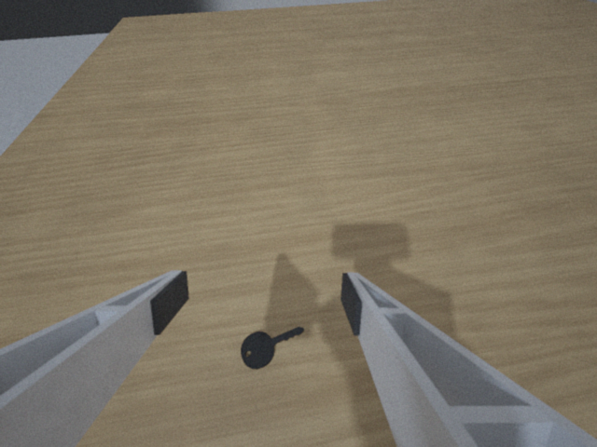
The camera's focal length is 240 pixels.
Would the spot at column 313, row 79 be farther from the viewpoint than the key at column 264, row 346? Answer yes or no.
Yes
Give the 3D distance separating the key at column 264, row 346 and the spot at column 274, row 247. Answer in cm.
8.5 centimetres
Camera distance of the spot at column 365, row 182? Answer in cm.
27.6 centimetres
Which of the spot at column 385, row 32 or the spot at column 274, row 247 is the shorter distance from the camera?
The spot at column 274, row 247
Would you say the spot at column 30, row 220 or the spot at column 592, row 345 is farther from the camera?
The spot at column 30, row 220
